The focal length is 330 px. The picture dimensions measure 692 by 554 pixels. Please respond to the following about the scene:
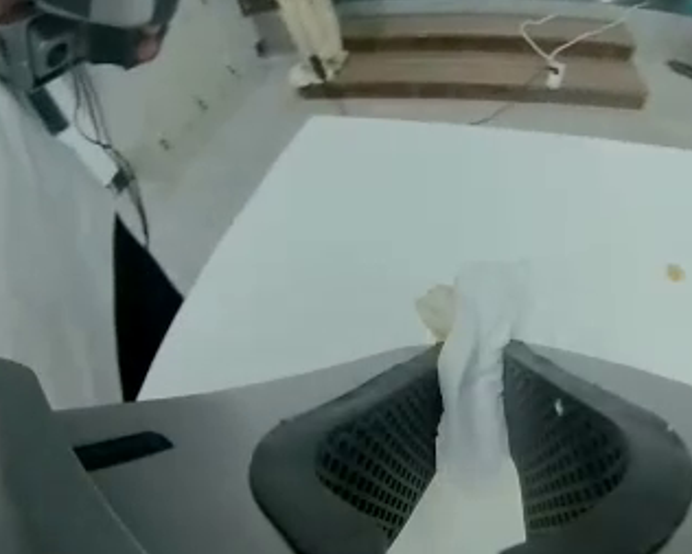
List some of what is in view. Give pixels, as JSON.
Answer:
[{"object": "white tissue", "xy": [469, 471]}]

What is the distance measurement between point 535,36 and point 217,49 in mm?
1797

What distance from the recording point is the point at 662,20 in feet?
2.946

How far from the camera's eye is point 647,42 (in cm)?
104.0

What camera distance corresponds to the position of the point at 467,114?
1.307m

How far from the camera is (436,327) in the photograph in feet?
0.405

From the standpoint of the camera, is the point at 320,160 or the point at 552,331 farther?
the point at 320,160

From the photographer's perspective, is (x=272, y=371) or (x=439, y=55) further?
(x=439, y=55)

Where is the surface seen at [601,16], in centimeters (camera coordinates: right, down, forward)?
(133.0, -143.5, 108.3)

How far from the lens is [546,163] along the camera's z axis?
153mm

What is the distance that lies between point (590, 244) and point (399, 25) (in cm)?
198.9

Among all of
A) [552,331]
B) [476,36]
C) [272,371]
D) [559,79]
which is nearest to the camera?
[552,331]

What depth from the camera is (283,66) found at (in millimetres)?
1972

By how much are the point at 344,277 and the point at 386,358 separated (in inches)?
1.72

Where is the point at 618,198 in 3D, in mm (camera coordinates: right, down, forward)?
(137, -34, 128)

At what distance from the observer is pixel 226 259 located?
193mm

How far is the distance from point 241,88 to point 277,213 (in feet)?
7.069

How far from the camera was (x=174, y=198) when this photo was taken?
5.388 ft
